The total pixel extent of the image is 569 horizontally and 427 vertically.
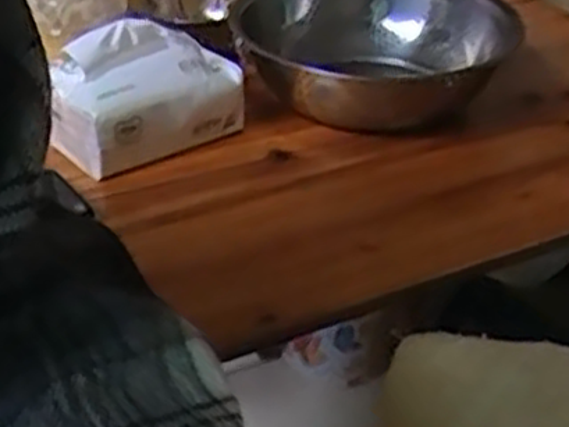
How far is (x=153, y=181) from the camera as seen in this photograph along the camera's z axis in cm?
74.6

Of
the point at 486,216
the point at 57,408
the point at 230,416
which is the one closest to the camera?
the point at 57,408

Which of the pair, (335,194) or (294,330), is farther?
(335,194)

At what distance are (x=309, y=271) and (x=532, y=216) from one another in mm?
182

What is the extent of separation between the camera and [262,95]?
0.856 m

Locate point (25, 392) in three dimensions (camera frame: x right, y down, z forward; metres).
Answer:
(-0.084, 0.058, 0.297)

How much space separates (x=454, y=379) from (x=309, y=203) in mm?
204

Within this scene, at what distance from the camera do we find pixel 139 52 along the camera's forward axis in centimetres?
77.5

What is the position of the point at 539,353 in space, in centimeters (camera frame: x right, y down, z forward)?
(15.4, 8.5, 56.3)

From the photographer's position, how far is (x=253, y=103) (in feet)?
2.834

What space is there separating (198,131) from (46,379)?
0.505 metres

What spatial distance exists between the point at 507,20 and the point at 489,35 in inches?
1.20

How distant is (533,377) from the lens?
555 mm

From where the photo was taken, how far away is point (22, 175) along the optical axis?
29.5cm

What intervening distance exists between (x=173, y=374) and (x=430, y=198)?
44.9 centimetres

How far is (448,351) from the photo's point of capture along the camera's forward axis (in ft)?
1.991

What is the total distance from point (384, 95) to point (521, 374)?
327mm

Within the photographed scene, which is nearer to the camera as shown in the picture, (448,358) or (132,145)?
(448,358)

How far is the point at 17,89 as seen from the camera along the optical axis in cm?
30.6

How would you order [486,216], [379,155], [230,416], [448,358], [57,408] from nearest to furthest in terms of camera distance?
[57,408]
[230,416]
[448,358]
[486,216]
[379,155]

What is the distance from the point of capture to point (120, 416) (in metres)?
0.299

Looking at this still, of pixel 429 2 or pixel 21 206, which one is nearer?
pixel 21 206

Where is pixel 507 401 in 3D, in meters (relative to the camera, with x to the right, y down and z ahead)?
(0.134, 0.113, 0.560)
